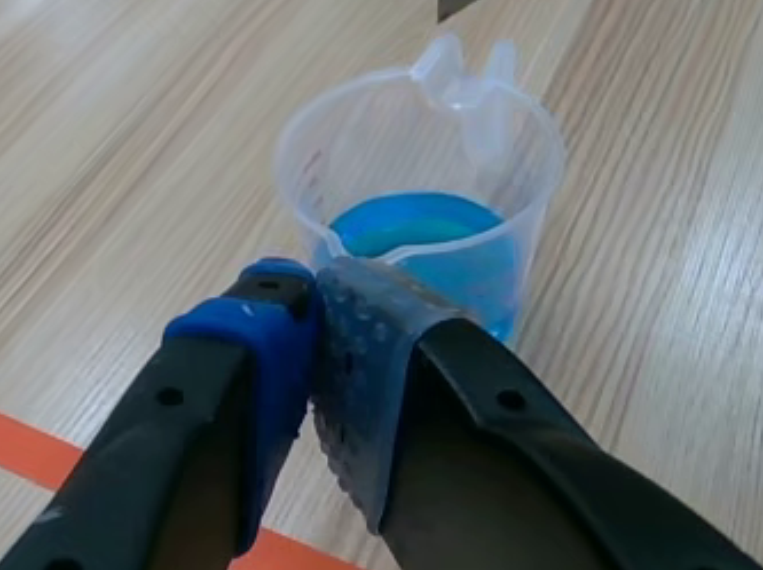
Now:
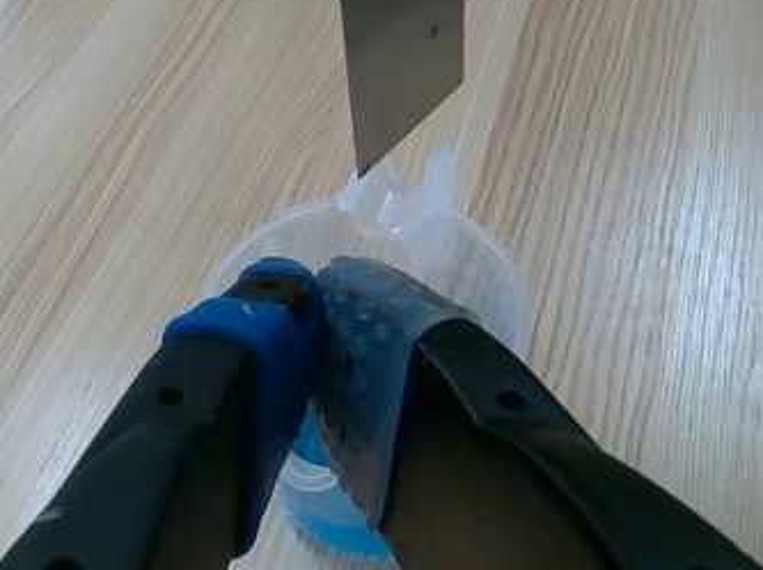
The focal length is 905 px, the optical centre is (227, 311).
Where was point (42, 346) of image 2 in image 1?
[129, 204]
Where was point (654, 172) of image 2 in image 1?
[700, 115]
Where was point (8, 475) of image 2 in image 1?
[88, 299]
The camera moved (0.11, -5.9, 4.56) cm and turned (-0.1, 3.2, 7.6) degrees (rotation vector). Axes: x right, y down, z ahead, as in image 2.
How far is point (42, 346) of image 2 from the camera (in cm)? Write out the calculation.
Same point in image 1: (129, 204)
Lens distortion: small
With the camera's turn undone = (129, 204) rotated by (0.1, -3.2, -7.6) degrees = (64, 219)
Disparity in y = 219 - 346 = -127 px
Pixels from centre = 219 - 311 = -92 px
Depth = (focal length × move down - pixels from centre × move ahead) / disparity = (905 × (-5.9) - (-92) × 4.56) / (-127) = (-5339.5 - (-419.52)) / (-127) = -4919.98 / (-127) = 38.7 cm
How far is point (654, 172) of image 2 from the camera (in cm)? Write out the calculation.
Same point in image 1: (700, 115)
Lens distortion: small
With the camera's turn undone = (700, 115) rotated by (0.1, -3.2, -7.6) degrees = (609, 62)
Disparity in y = 62 - 172 = -110 px
Pixels from centre = 62 - 311 = -249 px
Depth = (focal length × move down - pixels from centre × move ahead) / disparity = (905 × (-5.9) - (-249) × 4.56) / (-110) = (-5339.5 - (-1135.44)) / (-110) = -4204.06 / (-110) = 38.2 cm
